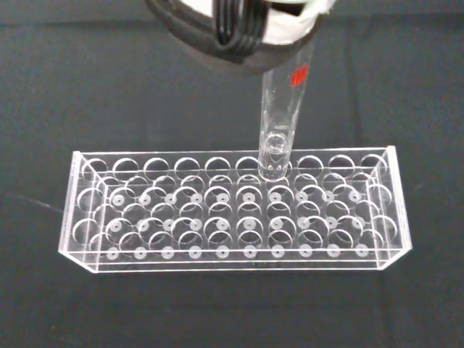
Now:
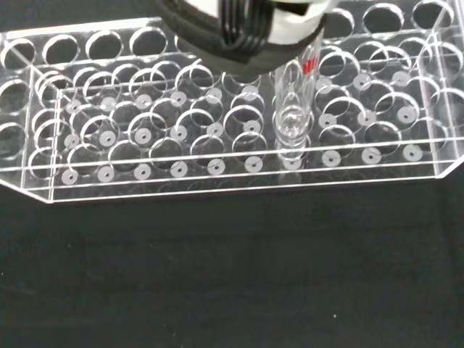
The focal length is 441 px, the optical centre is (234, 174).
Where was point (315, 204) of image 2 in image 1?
[294, 284]
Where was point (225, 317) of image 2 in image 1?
out of view
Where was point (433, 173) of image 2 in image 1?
[376, 266]
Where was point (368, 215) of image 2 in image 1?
[331, 295]
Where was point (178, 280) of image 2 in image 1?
[191, 338]
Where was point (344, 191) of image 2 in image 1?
[314, 276]
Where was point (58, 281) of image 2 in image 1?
[98, 335]
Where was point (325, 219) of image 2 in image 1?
[300, 296]
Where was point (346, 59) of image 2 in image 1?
[318, 180]
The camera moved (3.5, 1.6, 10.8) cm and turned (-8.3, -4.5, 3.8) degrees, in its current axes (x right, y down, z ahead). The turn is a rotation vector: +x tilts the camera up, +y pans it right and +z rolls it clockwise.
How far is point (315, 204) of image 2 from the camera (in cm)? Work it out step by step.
Match in image 1: (294, 284)
Lens distortion: small
Corrected for the turn = (294, 284) rotated by (8.3, 4.5, -3.8) degrees = (333, 214)
Parallax in x = 333 - 315 = 18 px
Pixels from centre = 333 - 234 = 99 px
Depth = (focal length * move right - pixels from centre * move ahead) / parallax = (441 * 3.5 - 99 * 10.8) / 18 = (1543.5 - 1069.2) / 18 = 474.3 / 18 = 26.4 cm
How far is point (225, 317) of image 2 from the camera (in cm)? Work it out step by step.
Match in image 1: out of view, so can't triangulate
Depth ~ 25.7 cm
